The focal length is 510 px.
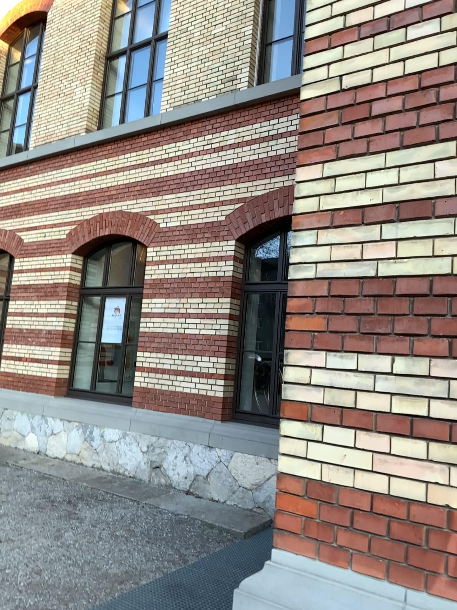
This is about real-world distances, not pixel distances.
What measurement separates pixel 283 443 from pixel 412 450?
1.66 feet

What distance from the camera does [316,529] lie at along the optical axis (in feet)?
6.18

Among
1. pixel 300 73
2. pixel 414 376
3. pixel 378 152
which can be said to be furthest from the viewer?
pixel 300 73

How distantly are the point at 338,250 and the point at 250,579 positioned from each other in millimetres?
1308

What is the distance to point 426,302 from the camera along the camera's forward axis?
1.77 metres

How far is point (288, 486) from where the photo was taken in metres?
1.98

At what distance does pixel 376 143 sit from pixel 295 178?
0.37 metres

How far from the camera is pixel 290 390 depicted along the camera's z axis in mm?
2029

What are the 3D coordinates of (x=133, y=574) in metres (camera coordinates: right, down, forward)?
(-0.76, 2.21, 4.05)

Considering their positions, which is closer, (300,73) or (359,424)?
(359,424)

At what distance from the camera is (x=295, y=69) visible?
228 centimetres

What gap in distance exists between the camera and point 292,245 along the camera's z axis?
6.94 ft

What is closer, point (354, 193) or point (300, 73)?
point (354, 193)

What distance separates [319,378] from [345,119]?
106 centimetres

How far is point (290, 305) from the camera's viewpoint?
209cm

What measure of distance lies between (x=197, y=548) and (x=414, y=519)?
10.5 ft

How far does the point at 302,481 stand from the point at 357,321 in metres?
0.65

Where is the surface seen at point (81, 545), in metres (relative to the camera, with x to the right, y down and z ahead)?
(-1.21, 2.03, 4.16)

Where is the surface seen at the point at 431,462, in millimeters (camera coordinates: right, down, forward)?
(679, 547, 1690)

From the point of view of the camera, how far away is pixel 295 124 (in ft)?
7.64

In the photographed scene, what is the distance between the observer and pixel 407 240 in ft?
6.06

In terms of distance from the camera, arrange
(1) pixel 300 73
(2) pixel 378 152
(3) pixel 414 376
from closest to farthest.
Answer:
(3) pixel 414 376 → (2) pixel 378 152 → (1) pixel 300 73

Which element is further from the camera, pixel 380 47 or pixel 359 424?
pixel 380 47
